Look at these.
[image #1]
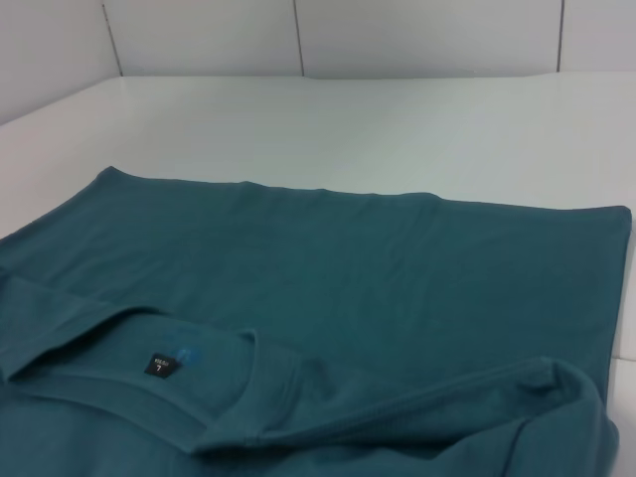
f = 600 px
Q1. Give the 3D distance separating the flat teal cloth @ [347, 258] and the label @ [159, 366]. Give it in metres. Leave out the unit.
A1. 0.177

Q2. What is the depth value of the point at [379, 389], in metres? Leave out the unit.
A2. 0.319

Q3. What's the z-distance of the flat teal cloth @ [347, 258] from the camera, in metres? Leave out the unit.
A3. 0.476

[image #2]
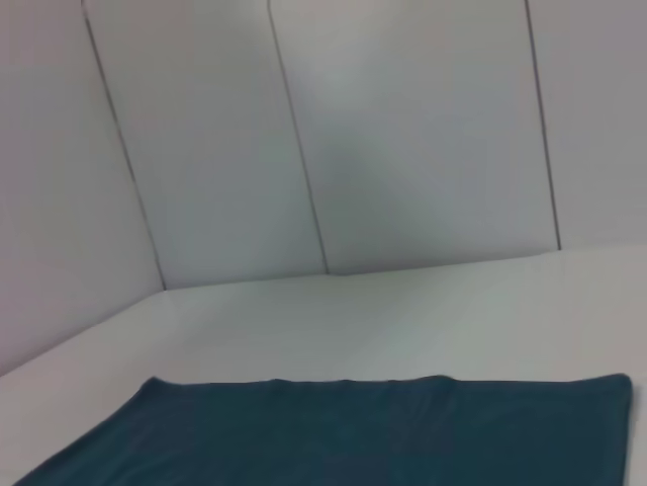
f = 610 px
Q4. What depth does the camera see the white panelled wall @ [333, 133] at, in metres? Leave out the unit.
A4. 0.994

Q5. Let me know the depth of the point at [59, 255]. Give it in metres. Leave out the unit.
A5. 1.047

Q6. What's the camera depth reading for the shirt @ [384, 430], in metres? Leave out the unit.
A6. 0.528

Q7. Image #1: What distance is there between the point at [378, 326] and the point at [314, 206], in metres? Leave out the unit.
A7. 0.196

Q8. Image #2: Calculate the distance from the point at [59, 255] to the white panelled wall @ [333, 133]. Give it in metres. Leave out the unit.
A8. 0.507

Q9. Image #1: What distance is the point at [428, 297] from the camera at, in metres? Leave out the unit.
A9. 0.418

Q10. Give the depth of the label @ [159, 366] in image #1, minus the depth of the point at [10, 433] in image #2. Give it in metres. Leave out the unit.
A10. -0.353

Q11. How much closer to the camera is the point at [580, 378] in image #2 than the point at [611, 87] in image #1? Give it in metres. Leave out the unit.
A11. 0.216

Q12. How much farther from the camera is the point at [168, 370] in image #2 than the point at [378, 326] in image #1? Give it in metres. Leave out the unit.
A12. 0.397

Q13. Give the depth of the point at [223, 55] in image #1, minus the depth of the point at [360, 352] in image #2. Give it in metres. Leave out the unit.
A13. 0.320

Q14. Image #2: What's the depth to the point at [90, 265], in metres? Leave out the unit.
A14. 1.100

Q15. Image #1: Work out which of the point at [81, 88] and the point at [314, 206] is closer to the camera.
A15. point at [314, 206]

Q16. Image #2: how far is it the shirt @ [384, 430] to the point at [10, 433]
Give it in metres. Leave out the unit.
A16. 0.455

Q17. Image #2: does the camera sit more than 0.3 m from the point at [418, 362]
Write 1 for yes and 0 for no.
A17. 1

